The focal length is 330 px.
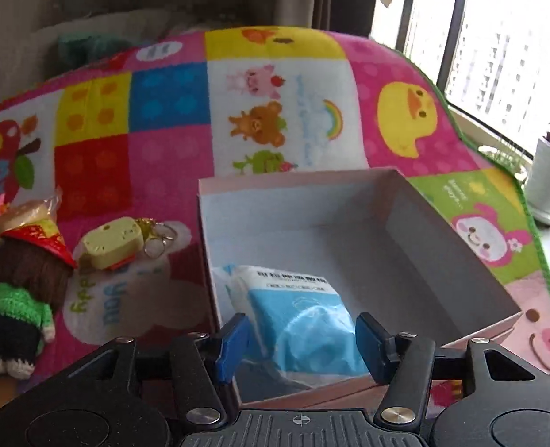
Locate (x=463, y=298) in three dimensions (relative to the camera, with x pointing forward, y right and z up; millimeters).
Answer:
(233, 152, -60)

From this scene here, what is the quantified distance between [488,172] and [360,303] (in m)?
0.35

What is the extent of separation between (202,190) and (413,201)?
19.4 cm

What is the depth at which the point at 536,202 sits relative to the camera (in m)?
1.35

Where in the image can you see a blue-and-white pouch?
[299,314]

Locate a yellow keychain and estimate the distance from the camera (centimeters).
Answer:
(116, 241), 27.0 centimeters

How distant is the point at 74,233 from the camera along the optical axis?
31.4cm

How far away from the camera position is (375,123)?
17.31 inches

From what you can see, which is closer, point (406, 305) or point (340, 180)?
point (406, 305)

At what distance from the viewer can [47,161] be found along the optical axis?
12.96 inches

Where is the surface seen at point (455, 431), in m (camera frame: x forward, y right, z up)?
(0.049, 0.035, -0.041)

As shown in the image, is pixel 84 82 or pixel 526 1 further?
pixel 526 1

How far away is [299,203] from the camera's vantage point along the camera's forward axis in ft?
1.03

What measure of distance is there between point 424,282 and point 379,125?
0.25 meters

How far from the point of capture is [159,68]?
1.248 ft

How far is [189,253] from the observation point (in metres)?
0.30

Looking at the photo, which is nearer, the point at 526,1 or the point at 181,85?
the point at 181,85

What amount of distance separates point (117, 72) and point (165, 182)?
177 mm

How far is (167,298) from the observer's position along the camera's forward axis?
0.854 feet

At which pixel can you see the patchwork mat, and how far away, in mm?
[410, 62], 472 mm

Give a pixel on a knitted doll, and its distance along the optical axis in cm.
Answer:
(21, 301), 18.9 cm
